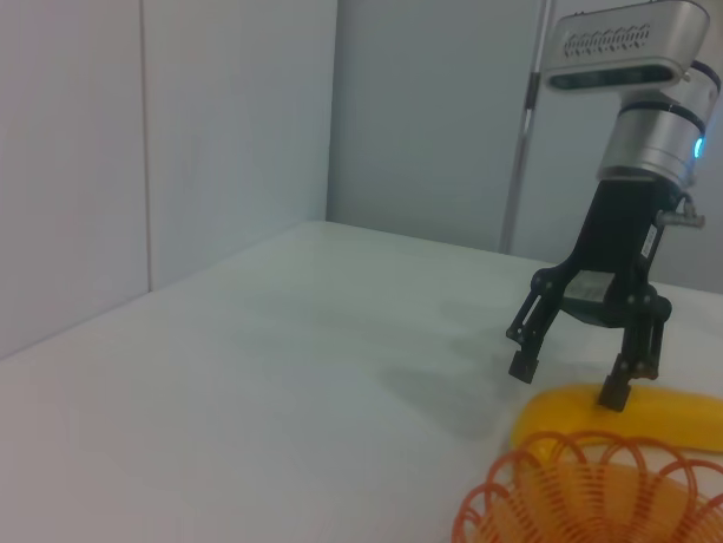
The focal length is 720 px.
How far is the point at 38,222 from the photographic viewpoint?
503 millimetres

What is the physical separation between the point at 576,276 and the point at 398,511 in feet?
0.599

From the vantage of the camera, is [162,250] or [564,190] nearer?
[162,250]

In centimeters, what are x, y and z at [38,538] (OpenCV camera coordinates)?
(-15.2, 12.6, 33.9)

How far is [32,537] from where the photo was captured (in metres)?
0.339

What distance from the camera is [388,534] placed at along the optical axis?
14.19 inches

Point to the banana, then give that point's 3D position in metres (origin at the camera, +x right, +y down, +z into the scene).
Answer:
(646,419), at (0.174, 0.091, 0.446)

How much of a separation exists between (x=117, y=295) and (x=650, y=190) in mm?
416

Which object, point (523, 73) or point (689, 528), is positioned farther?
point (523, 73)

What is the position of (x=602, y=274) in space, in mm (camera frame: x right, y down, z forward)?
(145, 2, 438)

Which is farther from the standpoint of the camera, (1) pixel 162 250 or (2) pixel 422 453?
(1) pixel 162 250

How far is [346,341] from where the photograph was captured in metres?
0.573

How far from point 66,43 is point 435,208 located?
488mm

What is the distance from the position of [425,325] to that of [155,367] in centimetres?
22.9

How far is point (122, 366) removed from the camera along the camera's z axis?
0.506 meters

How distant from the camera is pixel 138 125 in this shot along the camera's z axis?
574mm

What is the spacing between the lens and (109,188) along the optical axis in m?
0.560

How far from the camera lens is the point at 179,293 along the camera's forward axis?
64.6 cm
